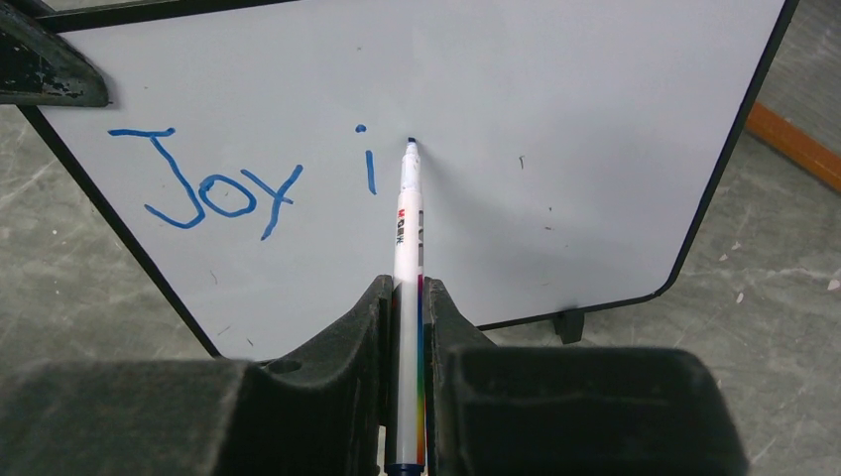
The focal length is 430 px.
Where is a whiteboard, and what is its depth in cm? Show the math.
Location: (564, 101)
Edges: (108, 202), (732, 120)
Apparent size = sqrt((732 - 108)^2 + (202 - 120)^2) = 629 px
True size ≈ 28.5 cm
Depth = focal length * true size / apparent size = 430 * 28.5 / 629 = 19.5 cm
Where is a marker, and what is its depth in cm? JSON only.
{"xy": [410, 287], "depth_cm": 12.8}
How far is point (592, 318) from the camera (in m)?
0.313
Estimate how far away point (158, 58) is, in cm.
15.0
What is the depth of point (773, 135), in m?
0.323
